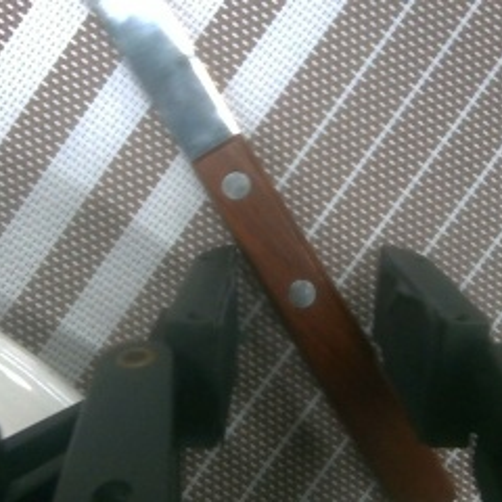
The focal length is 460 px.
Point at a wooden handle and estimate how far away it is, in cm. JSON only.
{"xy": [321, 323], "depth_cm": 9.1}
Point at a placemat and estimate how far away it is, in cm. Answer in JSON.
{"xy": [477, 130], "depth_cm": 11.0}
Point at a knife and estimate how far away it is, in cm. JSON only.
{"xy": [149, 36], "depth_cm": 10.3}
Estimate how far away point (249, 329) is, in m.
0.112
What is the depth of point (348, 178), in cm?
10.9
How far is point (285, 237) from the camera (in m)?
0.102
